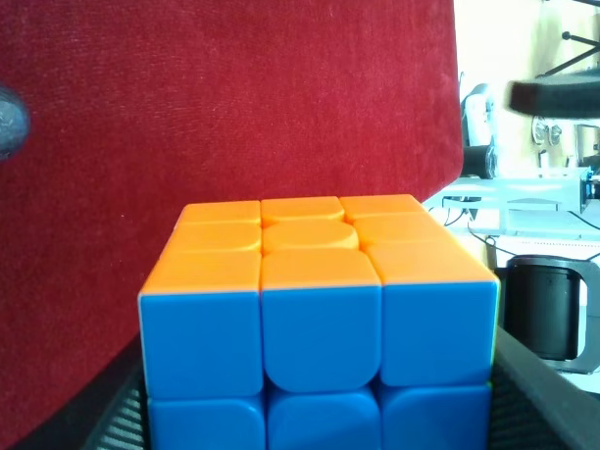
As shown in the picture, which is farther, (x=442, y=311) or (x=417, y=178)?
(x=417, y=178)

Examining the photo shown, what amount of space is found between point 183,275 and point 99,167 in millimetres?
302

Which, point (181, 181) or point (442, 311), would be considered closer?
point (442, 311)

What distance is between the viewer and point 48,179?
342 millimetres

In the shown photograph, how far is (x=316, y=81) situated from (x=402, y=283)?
498 millimetres

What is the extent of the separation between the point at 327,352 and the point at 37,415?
311mm

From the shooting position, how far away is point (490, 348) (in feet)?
0.293

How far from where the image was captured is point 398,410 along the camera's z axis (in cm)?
9.0

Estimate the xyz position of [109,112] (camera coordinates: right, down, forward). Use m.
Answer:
(-0.118, -0.070, 0.374)

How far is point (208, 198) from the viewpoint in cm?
44.8

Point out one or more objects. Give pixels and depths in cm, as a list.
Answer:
- cube (319,325): 8.5 cm

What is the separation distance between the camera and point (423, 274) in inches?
3.49

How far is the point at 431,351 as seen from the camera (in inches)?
3.48

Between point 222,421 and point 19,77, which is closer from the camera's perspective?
point 222,421

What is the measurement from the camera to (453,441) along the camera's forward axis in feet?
0.249

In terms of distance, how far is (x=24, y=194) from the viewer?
33.0 cm

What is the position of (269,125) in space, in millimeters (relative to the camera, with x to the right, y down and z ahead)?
(-26, -84, 506)

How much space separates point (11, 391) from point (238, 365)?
0.292 meters
